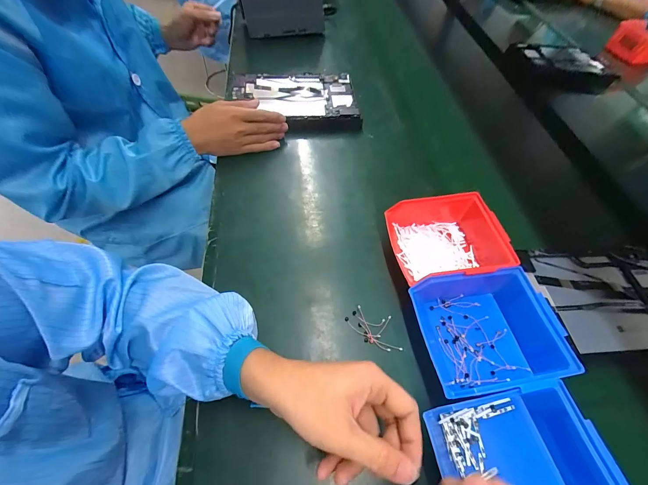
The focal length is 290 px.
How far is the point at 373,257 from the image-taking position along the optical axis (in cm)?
41.0

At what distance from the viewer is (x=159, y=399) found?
0.42 metres

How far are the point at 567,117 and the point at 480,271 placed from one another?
4.089 feet

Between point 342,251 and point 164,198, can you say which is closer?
point 342,251

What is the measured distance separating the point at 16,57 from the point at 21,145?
9.8cm

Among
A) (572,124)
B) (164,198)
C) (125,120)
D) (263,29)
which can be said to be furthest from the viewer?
(572,124)

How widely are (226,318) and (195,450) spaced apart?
0.437 ft

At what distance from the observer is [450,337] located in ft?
1.16

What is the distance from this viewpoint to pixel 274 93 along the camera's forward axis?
0.58 m

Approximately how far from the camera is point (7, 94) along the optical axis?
13.09 inches

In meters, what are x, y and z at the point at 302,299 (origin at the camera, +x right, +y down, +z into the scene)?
(-0.027, 0.074, 0.373)

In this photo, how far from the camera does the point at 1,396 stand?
20.9 cm

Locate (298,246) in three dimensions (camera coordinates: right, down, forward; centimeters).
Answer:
(-3.7, 0.5, 41.5)

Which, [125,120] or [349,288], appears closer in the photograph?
[349,288]

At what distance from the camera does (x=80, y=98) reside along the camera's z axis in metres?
0.43

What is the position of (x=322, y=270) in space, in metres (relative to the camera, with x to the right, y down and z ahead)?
(-0.002, 0.038, 0.399)

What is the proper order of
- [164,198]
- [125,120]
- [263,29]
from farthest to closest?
1. [263,29]
2. [164,198]
3. [125,120]

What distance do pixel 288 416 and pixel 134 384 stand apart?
354 millimetres

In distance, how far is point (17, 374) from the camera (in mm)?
219

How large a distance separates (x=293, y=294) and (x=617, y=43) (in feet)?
3.81

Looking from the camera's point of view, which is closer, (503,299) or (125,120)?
(503,299)

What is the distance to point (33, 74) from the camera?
13.78 inches

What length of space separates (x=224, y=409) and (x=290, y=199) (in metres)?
0.30
